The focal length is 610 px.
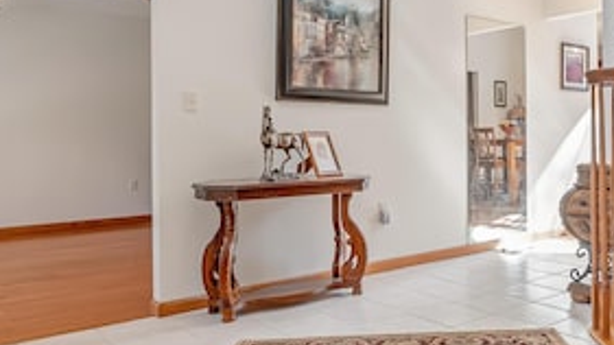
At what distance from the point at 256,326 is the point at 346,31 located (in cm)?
199

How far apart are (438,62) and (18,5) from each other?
4643mm

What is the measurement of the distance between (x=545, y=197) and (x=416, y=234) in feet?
5.11

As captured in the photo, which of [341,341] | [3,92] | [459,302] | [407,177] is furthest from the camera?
[3,92]

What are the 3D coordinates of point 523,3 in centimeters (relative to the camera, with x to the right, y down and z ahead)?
(191, -151, 508)

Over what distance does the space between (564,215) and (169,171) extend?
2204mm

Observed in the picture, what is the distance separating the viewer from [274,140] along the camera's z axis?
150 inches

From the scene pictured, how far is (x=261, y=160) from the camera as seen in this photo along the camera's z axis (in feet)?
12.7

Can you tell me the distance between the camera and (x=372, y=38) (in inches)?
167

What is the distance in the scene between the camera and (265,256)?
393 cm

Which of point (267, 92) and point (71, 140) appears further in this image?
point (71, 140)

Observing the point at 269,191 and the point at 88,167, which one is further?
the point at 88,167

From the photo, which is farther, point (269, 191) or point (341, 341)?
point (269, 191)

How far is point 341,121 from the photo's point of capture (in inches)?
164

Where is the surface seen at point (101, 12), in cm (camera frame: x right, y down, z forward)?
(-214, -177, 732)

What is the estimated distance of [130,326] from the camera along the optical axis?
11.3 feet

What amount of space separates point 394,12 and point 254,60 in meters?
1.18

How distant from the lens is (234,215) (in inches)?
136

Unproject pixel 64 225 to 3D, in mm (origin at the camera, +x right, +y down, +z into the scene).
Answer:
(-2508, 564, 7437)

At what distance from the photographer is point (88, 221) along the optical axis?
24.9 feet

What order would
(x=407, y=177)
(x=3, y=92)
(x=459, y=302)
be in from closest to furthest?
(x=459, y=302) → (x=407, y=177) → (x=3, y=92)

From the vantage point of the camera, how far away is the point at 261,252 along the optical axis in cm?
391

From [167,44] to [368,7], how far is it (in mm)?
1391
